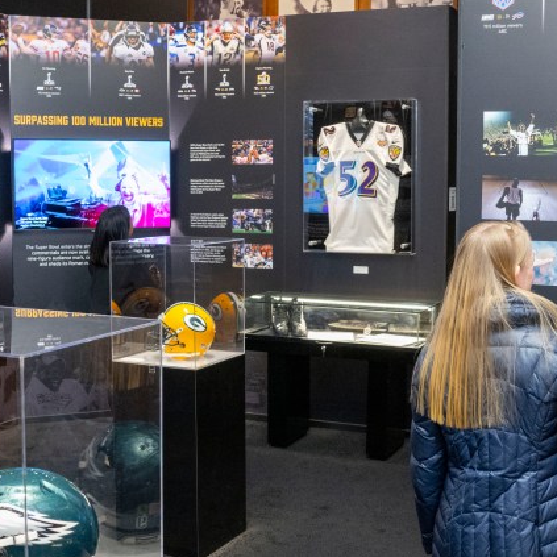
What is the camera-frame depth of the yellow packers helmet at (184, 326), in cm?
458.2
